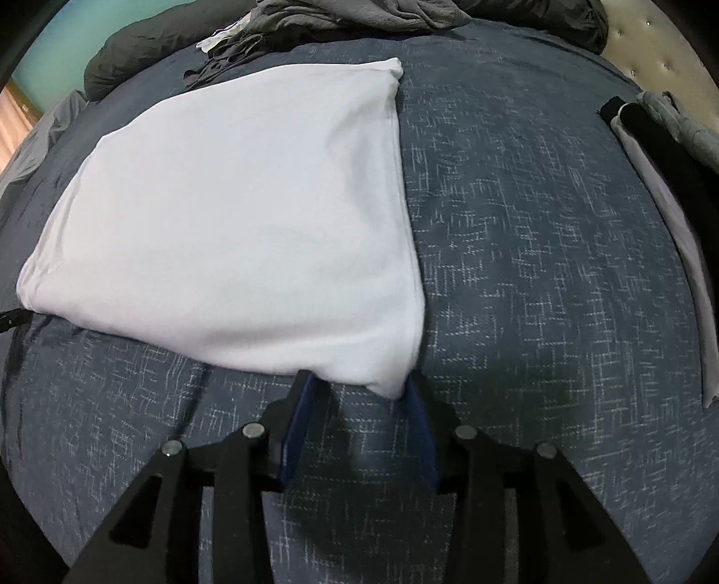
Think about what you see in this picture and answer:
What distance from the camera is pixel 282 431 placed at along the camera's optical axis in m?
0.069

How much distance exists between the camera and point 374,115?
0.164 meters

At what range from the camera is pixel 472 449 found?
0.060 m

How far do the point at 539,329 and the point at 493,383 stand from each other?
0.114 ft

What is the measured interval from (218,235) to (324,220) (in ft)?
0.203

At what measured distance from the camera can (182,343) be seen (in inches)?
4.75

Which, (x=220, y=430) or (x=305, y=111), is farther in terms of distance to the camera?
(x=305, y=111)

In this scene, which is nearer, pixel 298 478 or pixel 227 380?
pixel 298 478

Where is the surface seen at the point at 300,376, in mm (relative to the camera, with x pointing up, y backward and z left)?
(-32, -102, 22)

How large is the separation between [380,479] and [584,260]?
0.504 ft

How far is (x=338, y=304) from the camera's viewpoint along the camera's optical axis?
0.119 meters

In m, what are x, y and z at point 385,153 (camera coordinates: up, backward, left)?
(0.083, -0.152, -0.016)

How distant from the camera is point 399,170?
0.485ft

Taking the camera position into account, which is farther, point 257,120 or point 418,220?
point 257,120

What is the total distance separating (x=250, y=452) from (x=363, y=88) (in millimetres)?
237

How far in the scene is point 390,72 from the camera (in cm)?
18.8

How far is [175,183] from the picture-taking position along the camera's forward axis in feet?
0.545

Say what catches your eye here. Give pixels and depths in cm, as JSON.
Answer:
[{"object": "blue bed cover", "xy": [541, 246], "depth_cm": 12.6}]
